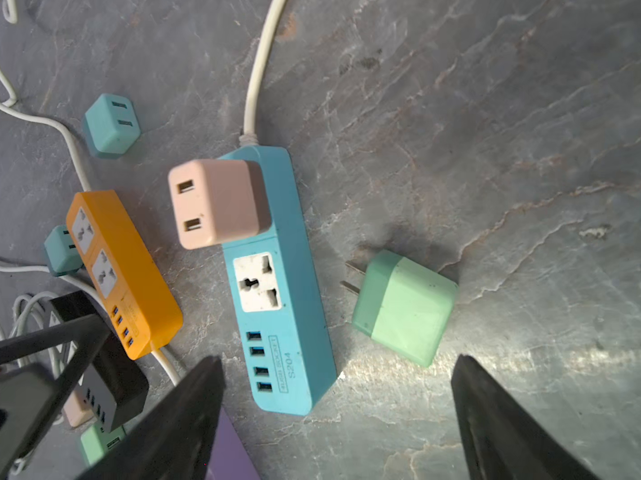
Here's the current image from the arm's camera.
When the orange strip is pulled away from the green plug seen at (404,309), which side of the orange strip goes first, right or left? left
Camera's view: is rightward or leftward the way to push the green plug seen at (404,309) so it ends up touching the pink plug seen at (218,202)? leftward
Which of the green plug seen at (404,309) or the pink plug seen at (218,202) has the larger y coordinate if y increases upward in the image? the pink plug
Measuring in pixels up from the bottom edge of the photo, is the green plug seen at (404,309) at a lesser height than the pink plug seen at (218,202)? yes
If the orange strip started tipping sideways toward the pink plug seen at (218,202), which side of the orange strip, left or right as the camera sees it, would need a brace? right
